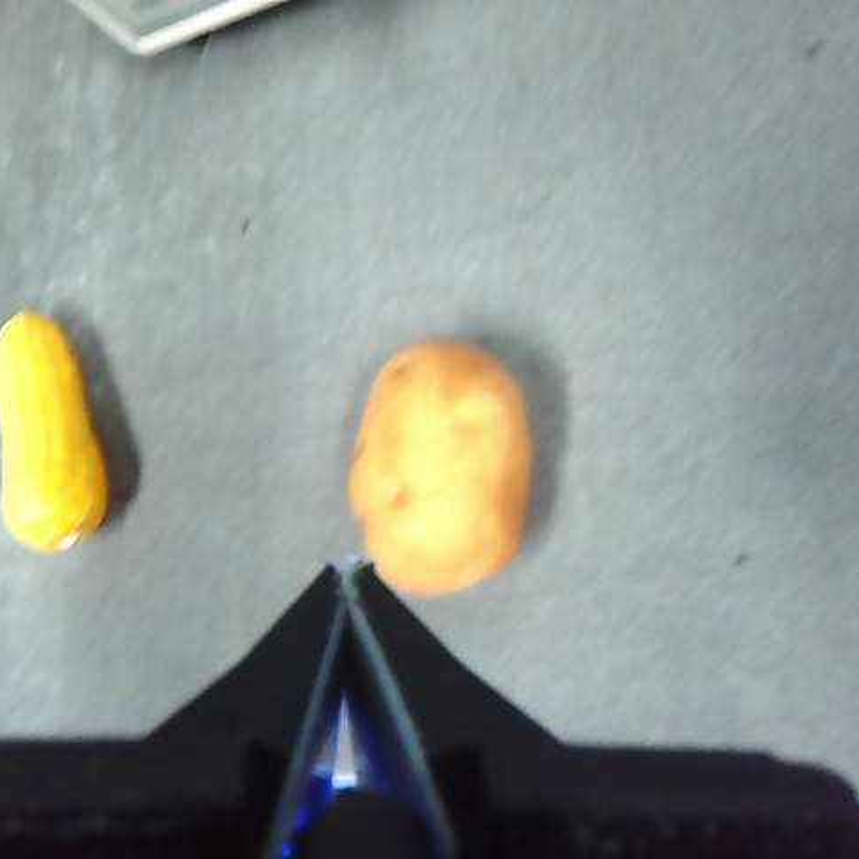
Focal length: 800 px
In the gripper's forward direction, the gap from the tips to the potato at x=442, y=466 measures 13cm.
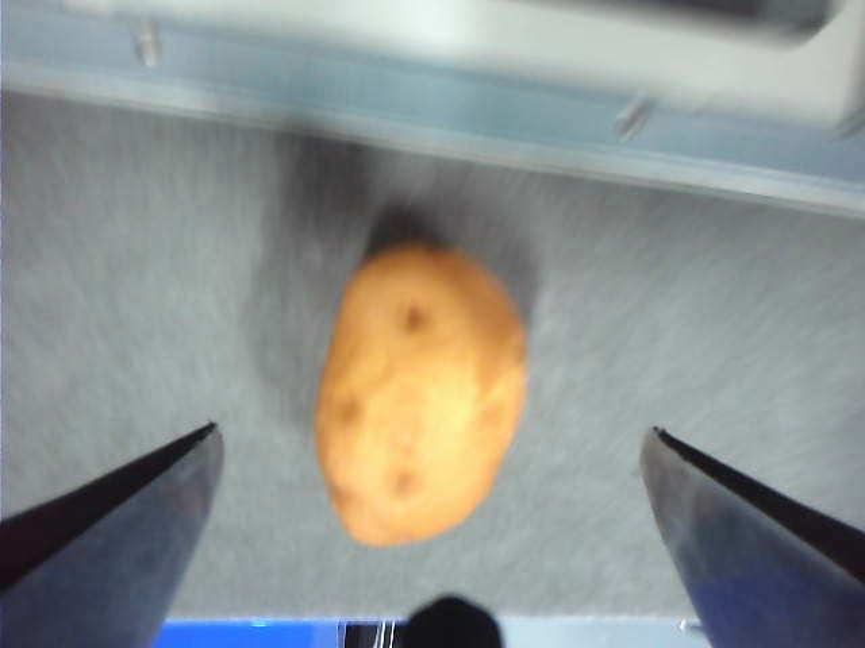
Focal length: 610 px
In the gripper's forward direction, the gap from the tips to the potato at x=421, y=390 measures 3cm.
